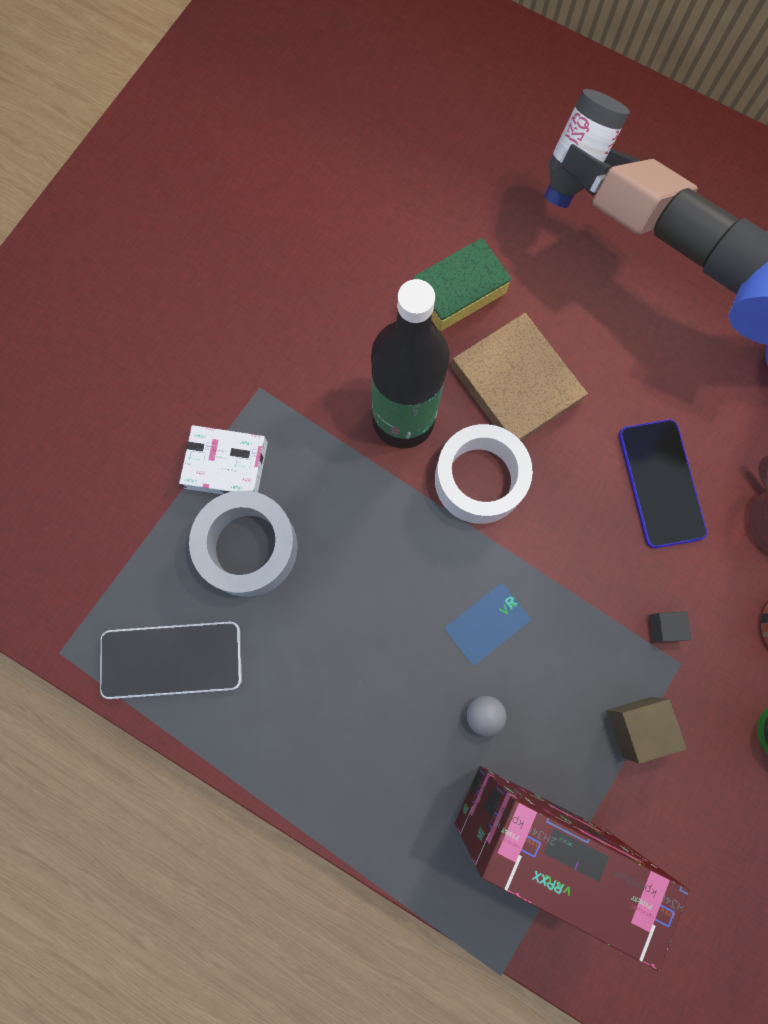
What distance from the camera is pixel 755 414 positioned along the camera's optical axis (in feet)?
2.935

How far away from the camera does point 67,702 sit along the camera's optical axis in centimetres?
154.5

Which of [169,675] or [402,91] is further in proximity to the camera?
[402,91]

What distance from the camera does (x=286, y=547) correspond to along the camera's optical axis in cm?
80.7

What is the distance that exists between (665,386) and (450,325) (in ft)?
0.904

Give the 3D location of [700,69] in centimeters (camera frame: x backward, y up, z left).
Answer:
(-95.8, 58.0, -41.5)

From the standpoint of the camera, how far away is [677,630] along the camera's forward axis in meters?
0.808

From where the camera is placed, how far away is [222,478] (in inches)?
33.23

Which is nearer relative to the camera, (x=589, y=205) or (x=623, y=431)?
(x=623, y=431)

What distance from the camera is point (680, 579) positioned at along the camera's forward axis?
85.2 cm

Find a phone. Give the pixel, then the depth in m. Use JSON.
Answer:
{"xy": [170, 660], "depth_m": 0.820}

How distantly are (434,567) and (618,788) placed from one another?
315mm

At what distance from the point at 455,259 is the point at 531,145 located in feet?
0.724

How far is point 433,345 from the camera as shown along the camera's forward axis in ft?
2.190

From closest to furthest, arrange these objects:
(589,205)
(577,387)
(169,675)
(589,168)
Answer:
(589,168)
(169,675)
(577,387)
(589,205)

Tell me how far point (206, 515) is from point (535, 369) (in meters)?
0.421

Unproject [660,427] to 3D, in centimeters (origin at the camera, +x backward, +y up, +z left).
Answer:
(-88.1, 10.2, -33.3)

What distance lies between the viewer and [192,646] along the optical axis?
0.823 metres

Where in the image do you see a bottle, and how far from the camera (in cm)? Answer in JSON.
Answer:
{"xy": [589, 136], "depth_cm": 73.2}
